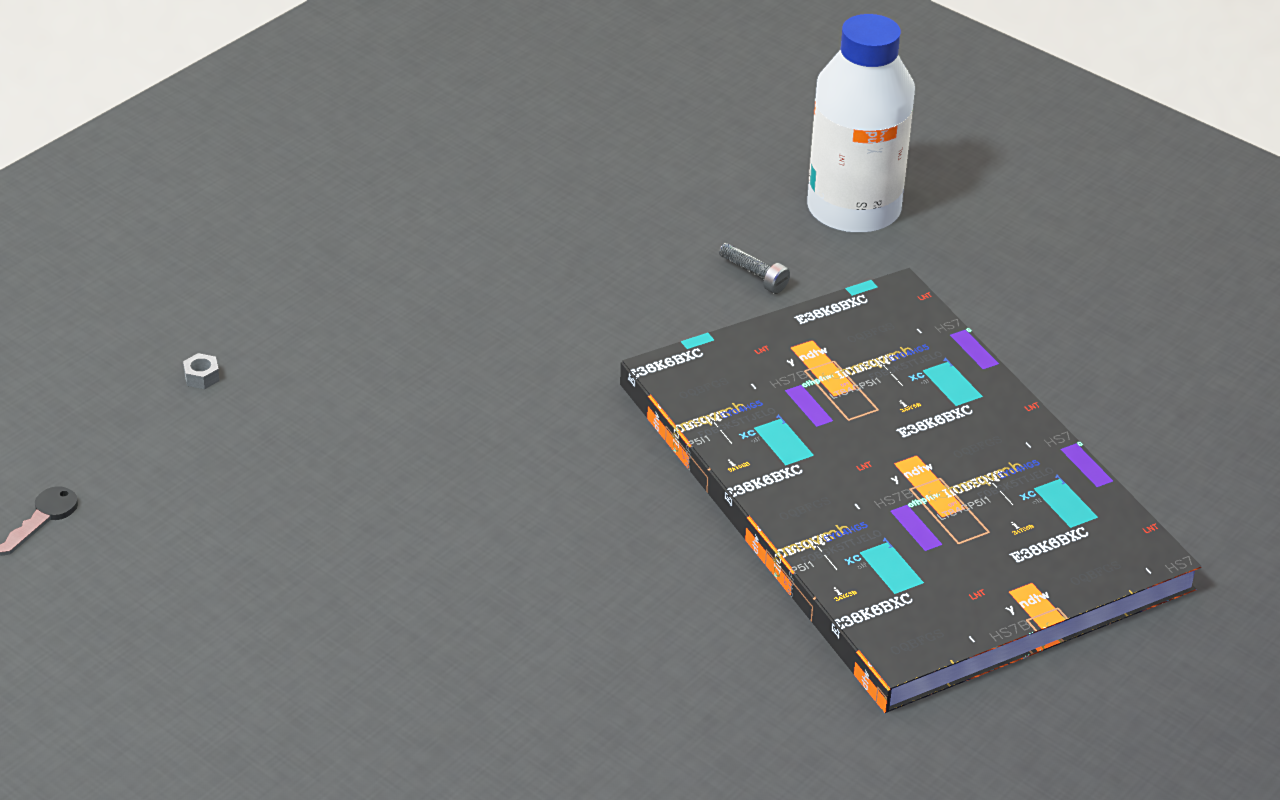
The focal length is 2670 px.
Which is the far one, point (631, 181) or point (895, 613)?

Point (631, 181).

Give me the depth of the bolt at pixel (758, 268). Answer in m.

About 1.39 m.

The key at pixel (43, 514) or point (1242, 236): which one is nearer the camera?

The key at pixel (43, 514).

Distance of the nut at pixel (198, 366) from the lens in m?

About 1.33 m.

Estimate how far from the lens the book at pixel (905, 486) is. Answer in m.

About 1.25 m.

